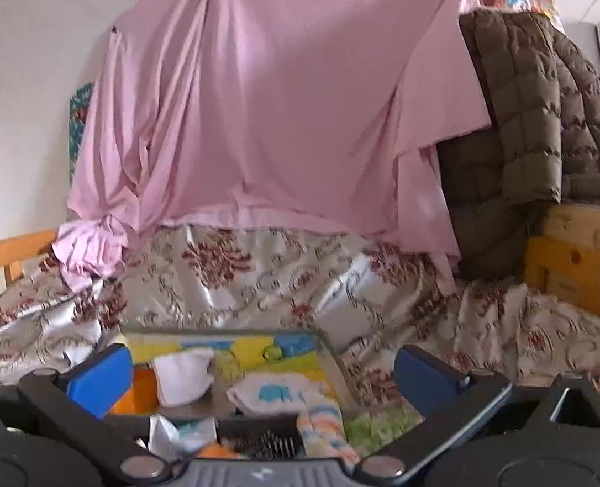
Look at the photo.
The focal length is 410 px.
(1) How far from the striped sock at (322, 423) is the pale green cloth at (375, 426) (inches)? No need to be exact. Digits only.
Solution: 3
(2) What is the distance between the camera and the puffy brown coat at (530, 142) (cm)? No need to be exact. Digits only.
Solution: 69
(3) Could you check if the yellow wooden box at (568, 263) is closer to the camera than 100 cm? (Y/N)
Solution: Y.
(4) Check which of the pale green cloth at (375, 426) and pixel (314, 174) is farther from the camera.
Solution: pixel (314, 174)
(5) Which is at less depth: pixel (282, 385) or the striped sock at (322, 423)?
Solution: striped sock at (322, 423)
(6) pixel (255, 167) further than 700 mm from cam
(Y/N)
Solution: Y.
